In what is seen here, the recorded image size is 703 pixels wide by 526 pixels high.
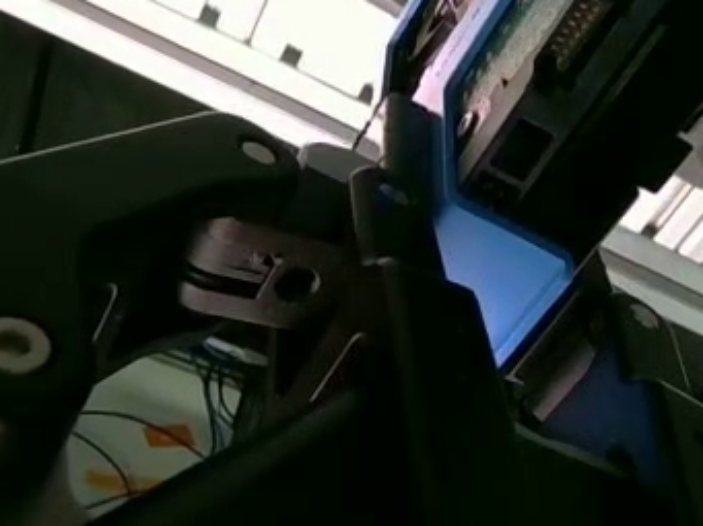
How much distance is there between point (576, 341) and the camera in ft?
0.416

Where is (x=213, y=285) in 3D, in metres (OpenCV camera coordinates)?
(-0.018, 0.003, 0.108)

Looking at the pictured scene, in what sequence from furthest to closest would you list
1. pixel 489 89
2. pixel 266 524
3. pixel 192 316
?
pixel 489 89 > pixel 192 316 > pixel 266 524

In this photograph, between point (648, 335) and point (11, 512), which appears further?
point (648, 335)

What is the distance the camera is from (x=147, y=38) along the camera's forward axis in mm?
379

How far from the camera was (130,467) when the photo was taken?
1.528m

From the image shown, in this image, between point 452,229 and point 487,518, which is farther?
point 452,229

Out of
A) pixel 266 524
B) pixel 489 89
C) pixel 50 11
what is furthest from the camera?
pixel 50 11

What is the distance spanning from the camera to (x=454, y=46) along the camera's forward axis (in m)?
0.167

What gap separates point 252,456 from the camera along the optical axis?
0.243ft

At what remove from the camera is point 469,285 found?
13.2cm

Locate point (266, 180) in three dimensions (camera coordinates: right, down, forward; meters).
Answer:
(-0.011, -0.011, 0.106)

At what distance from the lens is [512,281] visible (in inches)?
5.12

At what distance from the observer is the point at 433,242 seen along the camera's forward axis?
0.369 feet

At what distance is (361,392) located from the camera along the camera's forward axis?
87 millimetres

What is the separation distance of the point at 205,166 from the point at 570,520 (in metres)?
0.059

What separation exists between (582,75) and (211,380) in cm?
131.1

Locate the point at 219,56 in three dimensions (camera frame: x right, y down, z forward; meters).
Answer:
(-0.061, -0.095, 0.379)

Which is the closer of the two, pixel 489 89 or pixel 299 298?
pixel 299 298

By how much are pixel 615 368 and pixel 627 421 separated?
0.44 inches

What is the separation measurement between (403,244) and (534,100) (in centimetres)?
3.1

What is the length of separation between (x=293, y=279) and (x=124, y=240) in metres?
0.027

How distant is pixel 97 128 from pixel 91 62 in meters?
0.111
